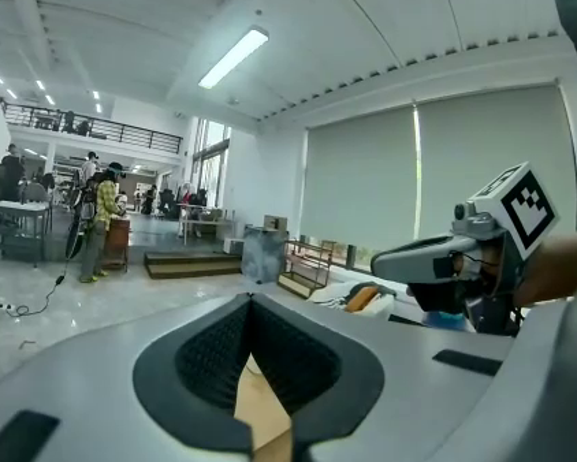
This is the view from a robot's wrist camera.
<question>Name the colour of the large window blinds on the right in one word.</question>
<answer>Grey</answer>
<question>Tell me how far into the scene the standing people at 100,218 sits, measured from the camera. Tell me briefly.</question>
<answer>Depth: 5.7 feet.</answer>
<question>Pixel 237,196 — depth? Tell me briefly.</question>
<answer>Close to 14.4 feet.</answer>
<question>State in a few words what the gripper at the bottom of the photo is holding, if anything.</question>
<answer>Nothing clearly visible</answer>
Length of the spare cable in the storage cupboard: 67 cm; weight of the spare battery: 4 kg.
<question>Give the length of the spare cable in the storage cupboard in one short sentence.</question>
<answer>The spare cable is 67 cm long.</answer>
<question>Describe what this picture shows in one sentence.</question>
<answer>A wide-angle view over a gripper's dark jaws shows a bright, spacious indoor workspace with people in the background and another device bearing a black-and-white marker on the right.</answer>
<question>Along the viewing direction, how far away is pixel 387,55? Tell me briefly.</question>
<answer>I'd estimate 5.6 feet.</answer>
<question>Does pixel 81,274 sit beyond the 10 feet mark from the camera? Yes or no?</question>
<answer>No</answer>
